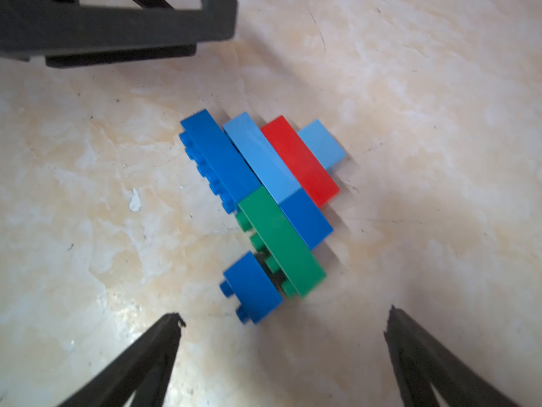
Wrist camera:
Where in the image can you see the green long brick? [280, 239]
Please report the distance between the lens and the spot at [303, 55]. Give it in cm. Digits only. 21.4
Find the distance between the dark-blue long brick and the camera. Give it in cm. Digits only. 14.8
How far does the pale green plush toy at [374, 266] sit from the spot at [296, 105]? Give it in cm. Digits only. no pale green plush toy in view
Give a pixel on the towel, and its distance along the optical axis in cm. not in frame
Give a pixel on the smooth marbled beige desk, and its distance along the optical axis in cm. [445, 105], 20.5 cm
